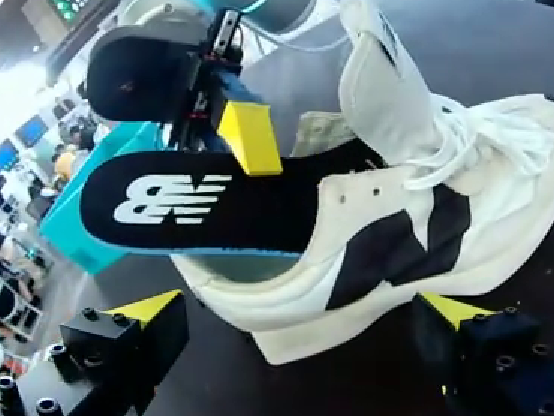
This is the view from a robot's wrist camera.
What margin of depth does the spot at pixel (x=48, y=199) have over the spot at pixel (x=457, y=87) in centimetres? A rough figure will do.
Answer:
Estimated 356 centimetres.
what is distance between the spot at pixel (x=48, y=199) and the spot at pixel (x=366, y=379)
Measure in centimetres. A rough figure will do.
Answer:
508 centimetres
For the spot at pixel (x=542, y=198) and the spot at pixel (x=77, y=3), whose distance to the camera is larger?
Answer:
My answer is the spot at pixel (x=77, y=3).
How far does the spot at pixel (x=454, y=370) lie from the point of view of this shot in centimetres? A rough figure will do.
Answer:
Its depth is about 7 centimetres.
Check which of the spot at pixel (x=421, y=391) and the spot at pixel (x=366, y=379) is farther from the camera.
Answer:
the spot at pixel (x=366, y=379)
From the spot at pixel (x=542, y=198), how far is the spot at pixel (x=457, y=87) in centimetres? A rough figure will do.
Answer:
About 22 centimetres apart.
